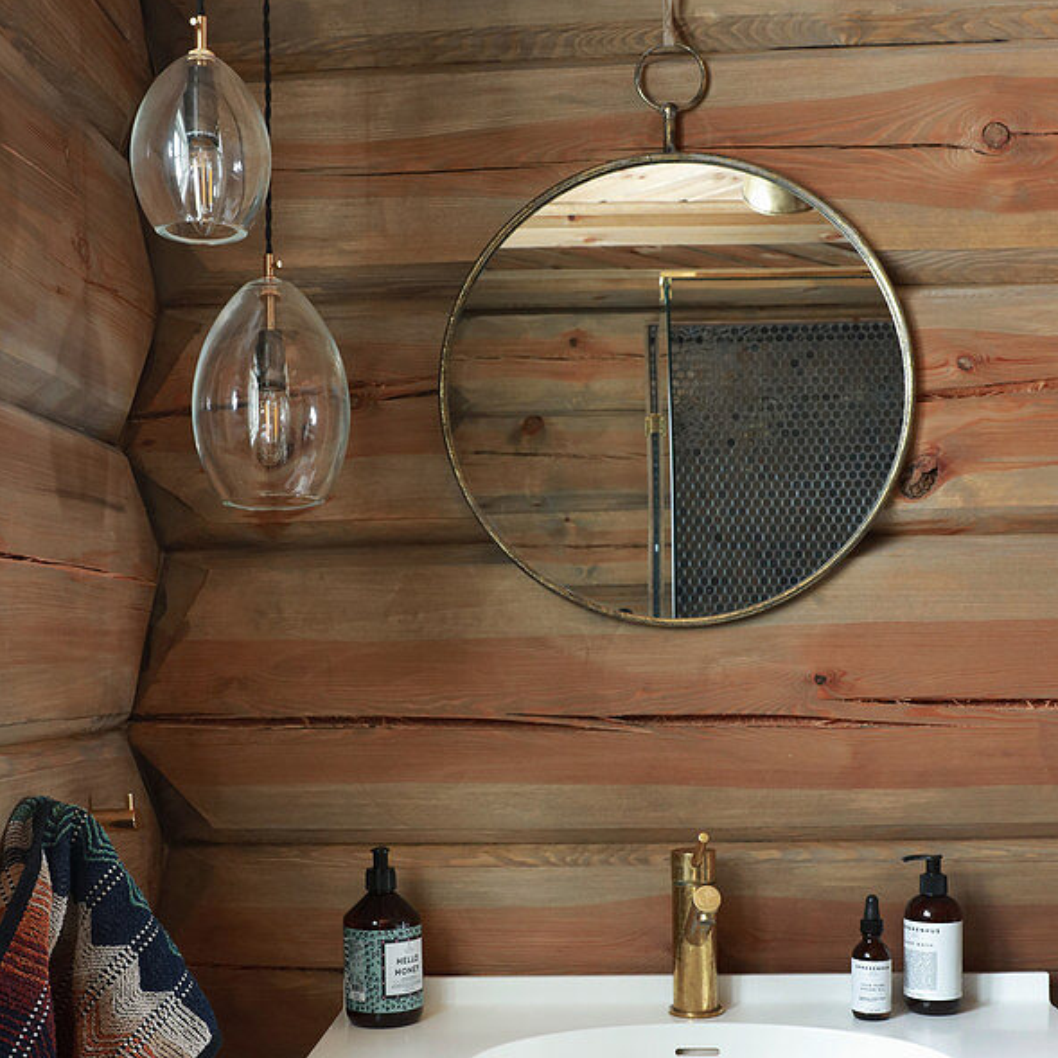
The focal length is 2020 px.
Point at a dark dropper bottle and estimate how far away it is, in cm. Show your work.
Pixel: (872, 969)
Opposite edges: (870, 1021), (872, 895)
Span in pixels = √((872 − 870)² + (1021 − 895)²) = 126 px
True span ≈ 13.5 cm
Distance from the camera = focal length × true span ÷ span in pixels = 2020 × 13.5 ÷ 126 = 216.4 cm
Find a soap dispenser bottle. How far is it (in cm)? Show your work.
Pixel: (381, 952)
Opposite edges: (379, 845), (387, 1030)
Span in pixels = √((387 − 379)² + (1030 − 845)²) = 185 px
True span ≈ 19.6 cm
Distance from the camera = focal length × true span ÷ span in pixels = 2020 × 19.6 ÷ 185 = 214.0 cm
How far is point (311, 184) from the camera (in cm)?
229.7
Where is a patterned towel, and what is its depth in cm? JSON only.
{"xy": [72, 1019], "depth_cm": 195.4}
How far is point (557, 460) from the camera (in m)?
2.263
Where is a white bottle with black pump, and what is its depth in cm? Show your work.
Pixel: (931, 942)
Opposite edges: (929, 854), (933, 1015)
Span in pixels = √((933 − 929)² + (1015 − 854)²) = 161 px
True span ≈ 17.4 cm
Distance from the camera = focal length × true span ÷ span in pixels = 2020 × 17.4 ÷ 161 = 218.3 cm
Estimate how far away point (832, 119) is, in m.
2.259
